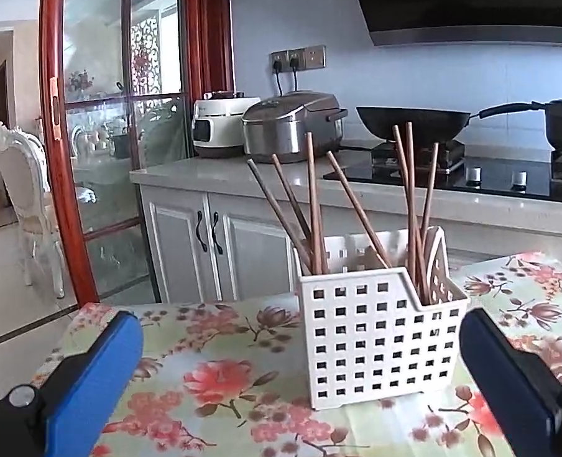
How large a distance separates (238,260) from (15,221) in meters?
4.156

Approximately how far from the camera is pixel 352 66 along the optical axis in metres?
1.299

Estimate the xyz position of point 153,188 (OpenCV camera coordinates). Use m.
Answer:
(-0.442, -0.136, 1.278)

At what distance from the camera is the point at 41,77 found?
42.67 inches

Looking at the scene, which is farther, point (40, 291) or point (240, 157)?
point (40, 291)

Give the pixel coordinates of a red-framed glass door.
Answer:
(104,107)

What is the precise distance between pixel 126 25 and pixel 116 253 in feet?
3.086

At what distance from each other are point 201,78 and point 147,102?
10.96 inches

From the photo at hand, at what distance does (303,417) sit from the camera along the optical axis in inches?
13.06

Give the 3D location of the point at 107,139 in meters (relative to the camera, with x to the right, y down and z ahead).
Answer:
(-0.694, -0.343, 1.388)

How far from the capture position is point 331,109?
119.8 cm

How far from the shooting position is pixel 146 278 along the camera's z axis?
1639 mm

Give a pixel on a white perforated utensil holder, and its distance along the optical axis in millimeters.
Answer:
(380, 342), 315 millimeters

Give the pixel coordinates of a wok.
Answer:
(418, 118)

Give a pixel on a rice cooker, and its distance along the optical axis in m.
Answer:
(291, 126), 1.129 m

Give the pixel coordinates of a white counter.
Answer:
(489, 209)

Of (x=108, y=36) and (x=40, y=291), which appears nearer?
(x=108, y=36)

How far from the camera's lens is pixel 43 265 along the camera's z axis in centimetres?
238.3

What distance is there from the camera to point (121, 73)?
137.9 cm

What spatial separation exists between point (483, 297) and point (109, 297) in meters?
1.429

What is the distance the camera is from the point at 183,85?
5.303 ft

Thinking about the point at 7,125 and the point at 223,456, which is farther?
the point at 7,125
